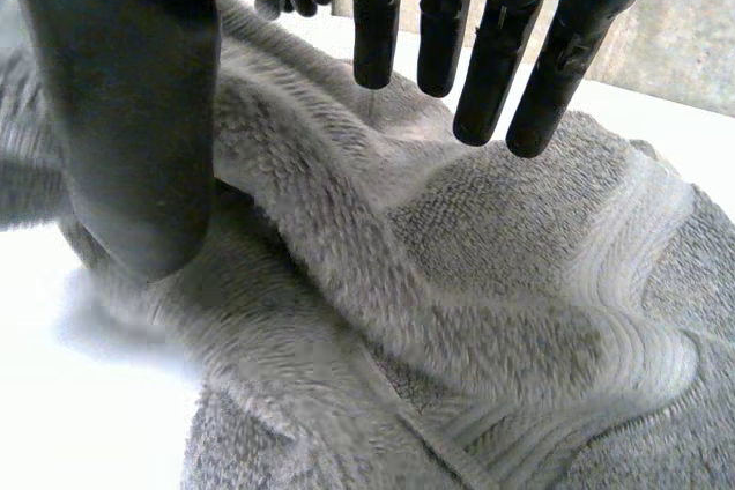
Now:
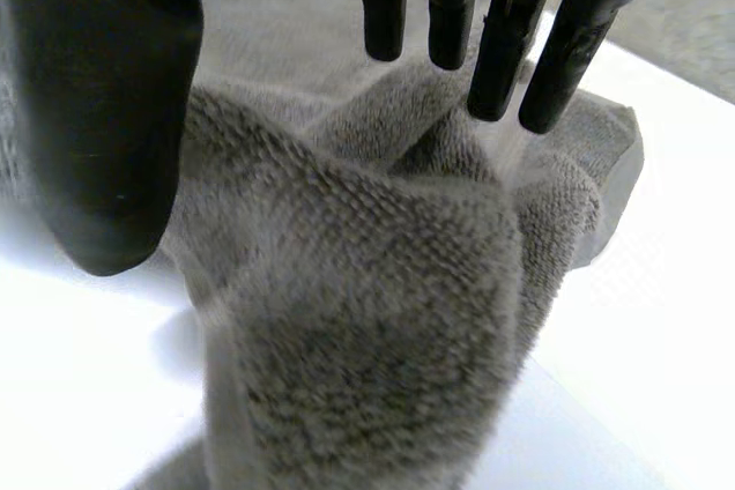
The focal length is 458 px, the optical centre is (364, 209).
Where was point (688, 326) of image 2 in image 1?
out of view
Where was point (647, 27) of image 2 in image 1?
[688, 78]
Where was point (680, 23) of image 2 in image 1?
[721, 70]
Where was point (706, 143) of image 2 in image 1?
out of view
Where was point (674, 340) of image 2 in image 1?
out of view
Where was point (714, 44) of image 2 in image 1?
out of view
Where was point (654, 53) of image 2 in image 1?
[702, 101]
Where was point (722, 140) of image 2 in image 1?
out of view
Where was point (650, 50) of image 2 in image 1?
[696, 98]
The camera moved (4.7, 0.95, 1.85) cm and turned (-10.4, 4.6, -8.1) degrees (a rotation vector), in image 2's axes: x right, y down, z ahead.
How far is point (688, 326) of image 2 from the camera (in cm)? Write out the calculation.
In image 1: out of view, so can't triangulate
Depth by eye ~ 29.8 cm
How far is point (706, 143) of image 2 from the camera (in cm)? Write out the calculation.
In image 1: out of view, so can't triangulate
Depth by eye ~ 43.8 cm
